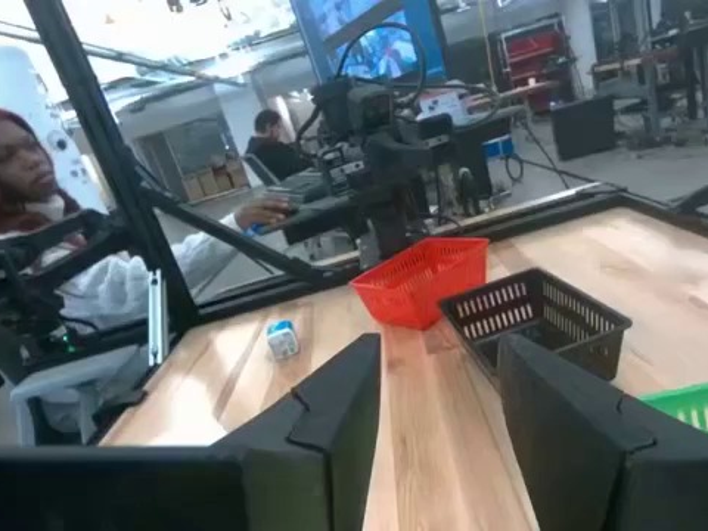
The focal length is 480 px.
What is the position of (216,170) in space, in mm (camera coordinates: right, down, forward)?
(-1222, -851, 4412)

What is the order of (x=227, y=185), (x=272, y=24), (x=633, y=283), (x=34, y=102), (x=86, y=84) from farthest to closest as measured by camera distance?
(x=227, y=185) > (x=272, y=24) > (x=34, y=102) > (x=86, y=84) > (x=633, y=283)

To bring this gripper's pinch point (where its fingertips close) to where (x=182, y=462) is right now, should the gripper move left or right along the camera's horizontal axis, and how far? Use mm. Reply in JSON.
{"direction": "left", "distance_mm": 33}

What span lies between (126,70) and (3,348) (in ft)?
13.36

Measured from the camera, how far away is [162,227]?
2.533ft

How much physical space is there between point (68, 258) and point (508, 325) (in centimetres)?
68.4

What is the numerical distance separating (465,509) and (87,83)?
0.69m

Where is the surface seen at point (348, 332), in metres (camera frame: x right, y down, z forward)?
(-0.005, 0.084, 0.601)

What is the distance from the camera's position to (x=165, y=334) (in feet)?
2.38

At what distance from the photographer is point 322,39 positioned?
1508 mm

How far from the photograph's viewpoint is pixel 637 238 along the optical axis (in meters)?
0.59

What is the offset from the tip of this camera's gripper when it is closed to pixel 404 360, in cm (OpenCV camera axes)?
(3.3, 7.9, 38.3)

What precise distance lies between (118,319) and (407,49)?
0.87m

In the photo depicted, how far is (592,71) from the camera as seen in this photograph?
4.17 m

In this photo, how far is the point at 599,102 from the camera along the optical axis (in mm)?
4372

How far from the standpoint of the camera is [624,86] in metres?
4.15

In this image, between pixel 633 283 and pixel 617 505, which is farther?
pixel 633 283

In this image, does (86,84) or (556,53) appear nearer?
(86,84)

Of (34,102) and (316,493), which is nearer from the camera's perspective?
(316,493)

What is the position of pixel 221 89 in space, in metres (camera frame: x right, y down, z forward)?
(-1.114, -1.502, 4.191)

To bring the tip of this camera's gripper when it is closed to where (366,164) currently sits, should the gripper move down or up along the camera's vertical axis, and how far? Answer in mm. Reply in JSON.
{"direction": "up", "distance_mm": 140}

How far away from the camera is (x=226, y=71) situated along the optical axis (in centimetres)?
414.8

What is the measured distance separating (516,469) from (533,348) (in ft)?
0.85

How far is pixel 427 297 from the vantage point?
53.7 centimetres

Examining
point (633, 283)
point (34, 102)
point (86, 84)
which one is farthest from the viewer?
point (34, 102)

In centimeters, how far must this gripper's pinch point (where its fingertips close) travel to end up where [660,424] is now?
5.1

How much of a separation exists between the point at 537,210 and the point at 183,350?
1.981 feet
